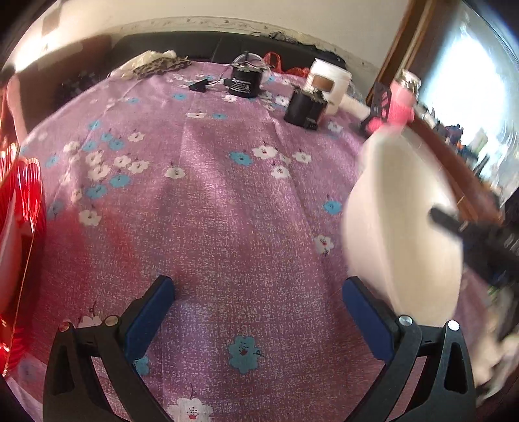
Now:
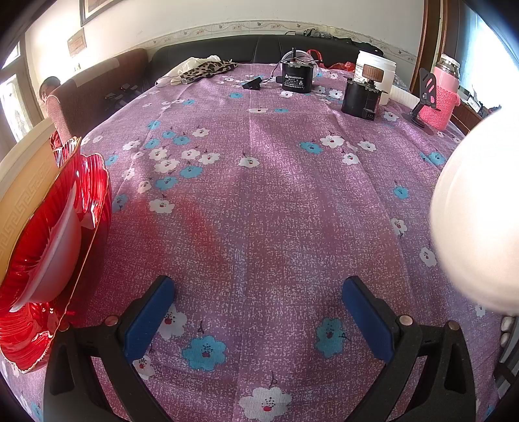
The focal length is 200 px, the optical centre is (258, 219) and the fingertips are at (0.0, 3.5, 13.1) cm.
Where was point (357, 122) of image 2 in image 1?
[297, 132]
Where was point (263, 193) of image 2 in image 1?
[183, 207]
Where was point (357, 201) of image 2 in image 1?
[280, 217]
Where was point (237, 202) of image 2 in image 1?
[158, 216]
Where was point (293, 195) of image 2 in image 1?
[213, 210]
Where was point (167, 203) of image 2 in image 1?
[95, 214]
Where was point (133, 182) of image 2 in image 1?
[68, 188]
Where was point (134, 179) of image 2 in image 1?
[69, 185]
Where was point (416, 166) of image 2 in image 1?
[354, 180]
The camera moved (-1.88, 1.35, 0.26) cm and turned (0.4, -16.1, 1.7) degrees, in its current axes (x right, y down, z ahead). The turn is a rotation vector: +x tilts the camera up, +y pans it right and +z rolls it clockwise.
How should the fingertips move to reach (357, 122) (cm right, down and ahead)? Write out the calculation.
Match in image 1: (297, 132)
Lens distortion: too large to triangulate
Estimated depth ≈ 23.2 cm
Right of the camera ≈ 13.8 cm
Down from the camera ≈ -13.5 cm
From the fingertips = (right, down, depth) − fingertips = (13.8, -13.5, 23.2) − (0.0, 3.5, 13.1) = (13.8, -17.0, 10.1) cm
Between the fingers? no
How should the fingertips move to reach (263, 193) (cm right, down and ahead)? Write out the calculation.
Match in image 1: (183, 207)
Lens distortion: too large to triangulate
Estimated depth ≈ 15.5 cm
Right of the camera = (x − centre x) × depth / focal length = (263 − 258) × 15.5 / 200 = 0.4 cm
Down from the camera = (y − centre y) × depth / focal length = (193 − 219) × 15.5 / 200 = -2.0 cm
From the fingertips = (right, down, depth) − fingertips = (0.4, -2.0, 15.5) − (0.0, 3.5, 13.1) = (0.4, -5.5, 2.4) cm
Between the fingers? no
